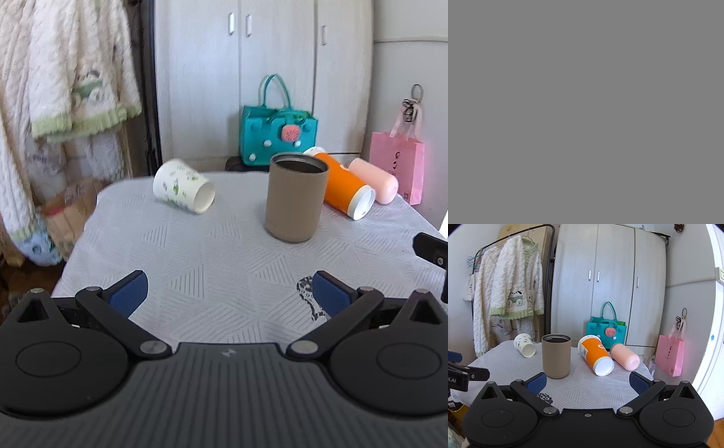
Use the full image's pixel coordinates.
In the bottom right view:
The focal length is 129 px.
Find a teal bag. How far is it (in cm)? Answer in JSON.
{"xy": [605, 332], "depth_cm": 90.9}
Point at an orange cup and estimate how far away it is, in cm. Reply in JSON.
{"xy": [594, 355], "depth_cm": 35.8}
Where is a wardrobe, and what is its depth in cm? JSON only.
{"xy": [603, 284], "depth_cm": 99.3}
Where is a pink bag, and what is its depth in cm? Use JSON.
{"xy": [669, 355], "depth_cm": 82.3}
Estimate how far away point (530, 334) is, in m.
1.122
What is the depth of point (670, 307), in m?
0.960
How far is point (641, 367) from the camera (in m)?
0.415
